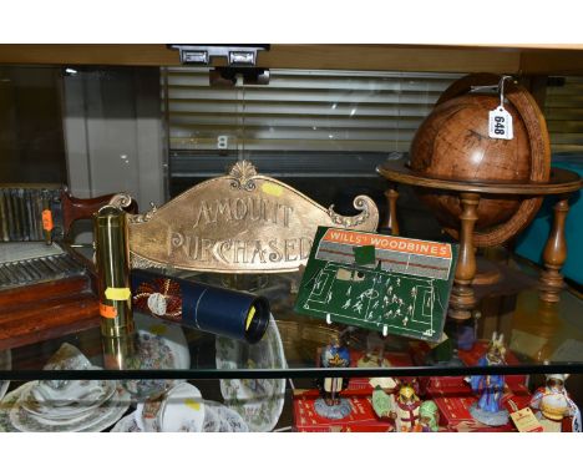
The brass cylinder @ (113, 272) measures 38 millimetres across.
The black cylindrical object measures 56 millimetres across.
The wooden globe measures 221 millimetres across.
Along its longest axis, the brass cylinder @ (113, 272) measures 161 millimetres.
